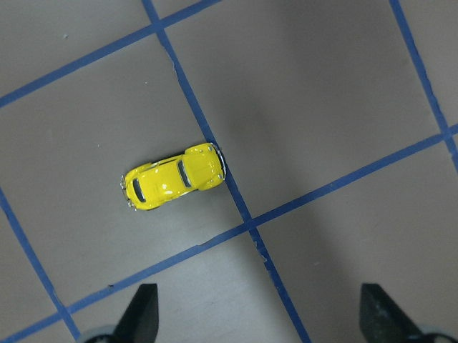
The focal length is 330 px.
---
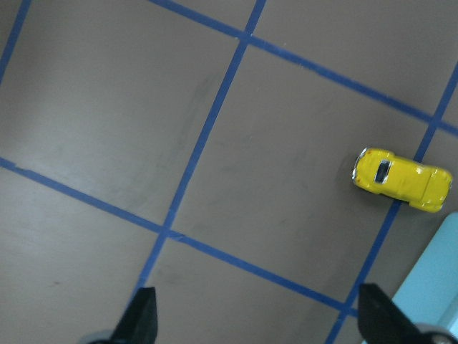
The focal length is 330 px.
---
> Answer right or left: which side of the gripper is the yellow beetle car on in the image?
Right
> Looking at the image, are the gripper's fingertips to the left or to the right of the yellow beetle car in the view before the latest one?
Right
